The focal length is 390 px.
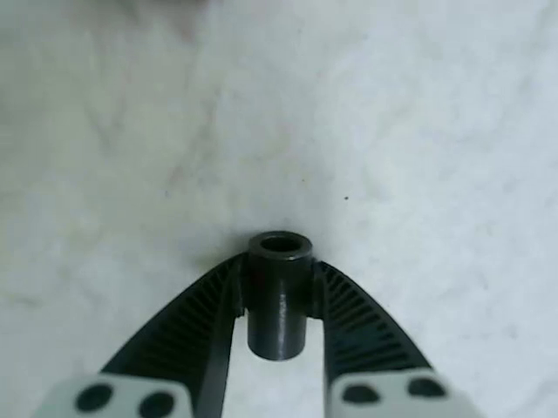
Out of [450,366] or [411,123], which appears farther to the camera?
[450,366]

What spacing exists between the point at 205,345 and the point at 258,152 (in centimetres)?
5.2

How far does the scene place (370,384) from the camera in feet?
0.24

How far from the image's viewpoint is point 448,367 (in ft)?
0.44

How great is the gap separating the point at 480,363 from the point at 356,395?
8.4 centimetres

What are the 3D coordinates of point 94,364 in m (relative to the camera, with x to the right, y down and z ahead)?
(-0.065, 0.052, 0.132)

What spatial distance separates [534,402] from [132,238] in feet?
0.49

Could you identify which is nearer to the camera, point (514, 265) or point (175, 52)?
point (175, 52)

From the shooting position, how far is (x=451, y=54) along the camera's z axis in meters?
0.10

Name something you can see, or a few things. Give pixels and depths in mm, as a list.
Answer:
- black sleeve (279, 306): 110 mm

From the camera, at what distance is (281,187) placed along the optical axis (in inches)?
4.46

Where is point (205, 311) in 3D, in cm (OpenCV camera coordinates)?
(-2.1, 2.5, 9.7)

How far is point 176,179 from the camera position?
0.11 meters

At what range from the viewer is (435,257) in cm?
12.1

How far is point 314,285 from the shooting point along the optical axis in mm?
111

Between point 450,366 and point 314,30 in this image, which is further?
point 450,366

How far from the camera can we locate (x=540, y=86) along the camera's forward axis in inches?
4.14

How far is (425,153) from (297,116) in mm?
38
